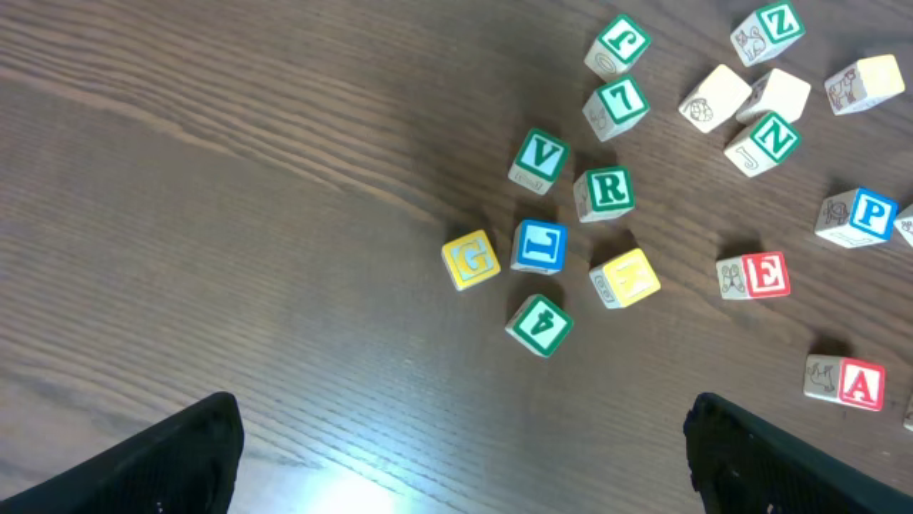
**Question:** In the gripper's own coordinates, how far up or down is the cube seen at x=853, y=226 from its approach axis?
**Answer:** The gripper's vertical error to the cube seen at x=853, y=226, expressed in its own frame, is 4.7 cm down.

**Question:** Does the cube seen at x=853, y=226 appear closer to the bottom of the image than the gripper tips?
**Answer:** No.

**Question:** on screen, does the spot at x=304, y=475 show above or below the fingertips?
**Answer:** In the 2D image, the spot at x=304, y=475 is below the fingertips.

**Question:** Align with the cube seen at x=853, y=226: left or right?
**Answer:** Aligning the TCP with the cube seen at x=853, y=226 requires a shift to the right.

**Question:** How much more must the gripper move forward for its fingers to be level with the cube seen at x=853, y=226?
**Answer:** The forward distance from the fingertips along the approach axis to the cube seen at x=853, y=226 is 22.4 cm.

